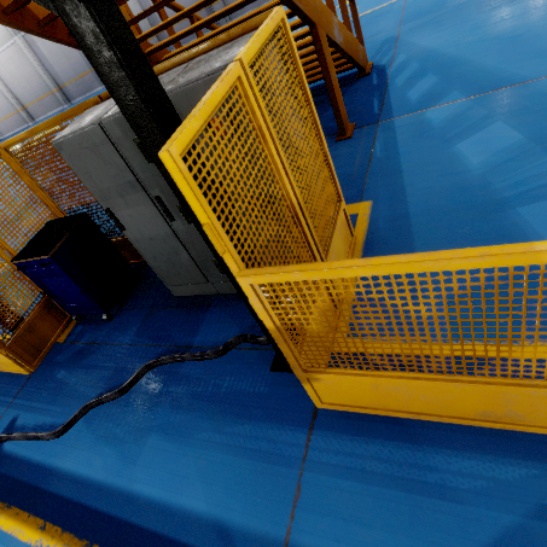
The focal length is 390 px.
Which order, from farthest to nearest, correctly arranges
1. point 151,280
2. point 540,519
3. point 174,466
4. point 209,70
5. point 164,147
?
point 151,280 → point 174,466 → point 209,70 → point 540,519 → point 164,147

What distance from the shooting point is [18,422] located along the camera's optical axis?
166 inches

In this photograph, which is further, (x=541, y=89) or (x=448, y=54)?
(x=448, y=54)

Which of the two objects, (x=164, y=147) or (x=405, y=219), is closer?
(x=164, y=147)

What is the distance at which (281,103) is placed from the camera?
2879 mm

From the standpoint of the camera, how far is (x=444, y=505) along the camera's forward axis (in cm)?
231

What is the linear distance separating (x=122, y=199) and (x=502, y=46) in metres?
5.89

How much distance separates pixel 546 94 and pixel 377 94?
2.46m

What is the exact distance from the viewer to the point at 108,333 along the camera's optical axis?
4.81 metres

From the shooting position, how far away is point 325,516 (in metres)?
2.47

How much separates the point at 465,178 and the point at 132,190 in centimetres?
343

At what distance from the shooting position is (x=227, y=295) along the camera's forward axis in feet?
14.6

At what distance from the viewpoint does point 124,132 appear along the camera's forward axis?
10.3ft

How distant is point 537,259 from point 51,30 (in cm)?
482

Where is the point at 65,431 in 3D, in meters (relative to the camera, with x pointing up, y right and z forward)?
(-1.68, -2.21, 3.81)

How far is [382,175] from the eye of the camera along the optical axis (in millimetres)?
4970

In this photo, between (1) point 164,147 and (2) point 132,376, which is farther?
(2) point 132,376

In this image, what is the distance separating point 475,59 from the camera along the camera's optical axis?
6169 millimetres

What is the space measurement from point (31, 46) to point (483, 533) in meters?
28.3

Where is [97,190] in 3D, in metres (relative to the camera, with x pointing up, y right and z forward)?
(0.82, -1.77, 3.73)

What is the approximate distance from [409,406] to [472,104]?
433cm

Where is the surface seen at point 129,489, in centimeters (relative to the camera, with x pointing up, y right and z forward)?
(-185, -123, 309)

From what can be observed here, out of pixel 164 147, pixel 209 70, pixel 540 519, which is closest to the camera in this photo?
pixel 164 147
